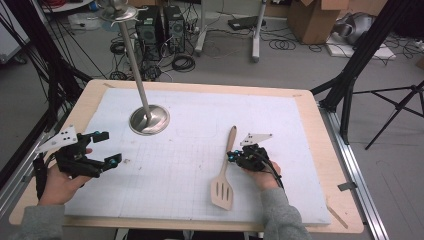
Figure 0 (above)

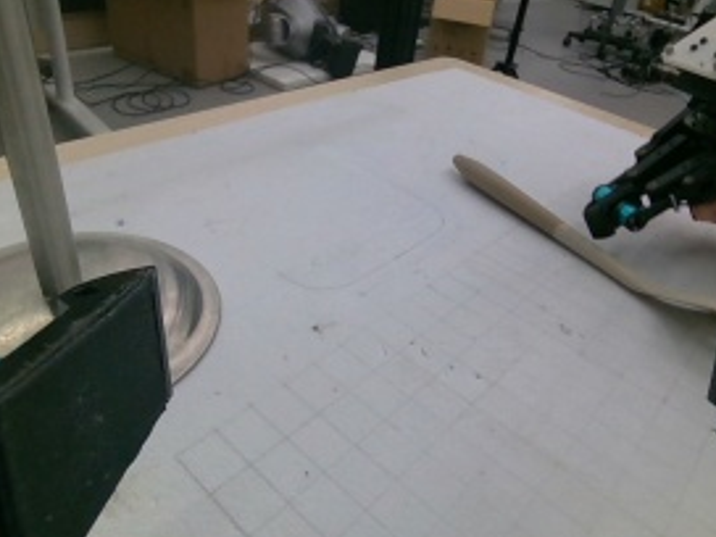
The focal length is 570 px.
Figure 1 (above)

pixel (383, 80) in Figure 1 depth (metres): 0.674
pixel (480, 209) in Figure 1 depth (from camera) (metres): 0.442
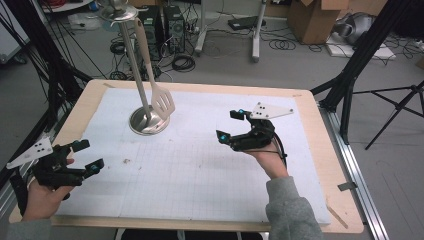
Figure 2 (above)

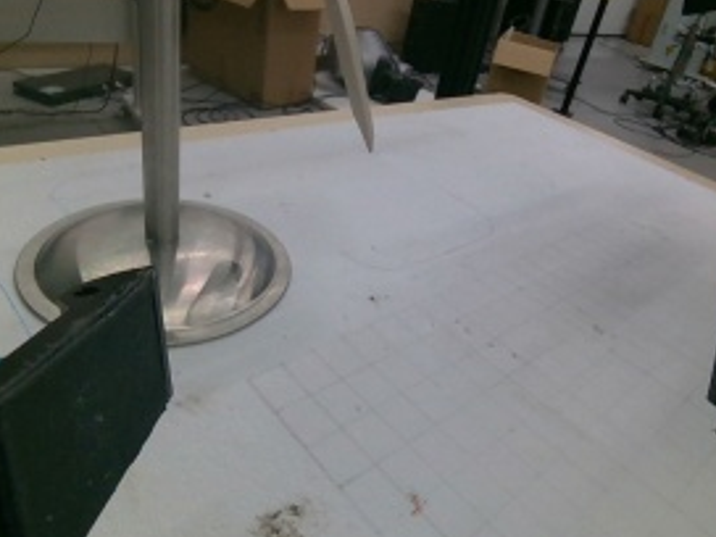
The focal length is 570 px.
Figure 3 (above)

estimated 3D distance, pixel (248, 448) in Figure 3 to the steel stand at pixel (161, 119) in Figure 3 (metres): 0.165
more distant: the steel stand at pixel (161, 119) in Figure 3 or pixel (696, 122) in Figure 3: pixel (696, 122) in Figure 3
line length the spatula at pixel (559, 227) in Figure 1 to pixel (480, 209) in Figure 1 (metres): 0.062
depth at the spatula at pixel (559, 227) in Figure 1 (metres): 0.414
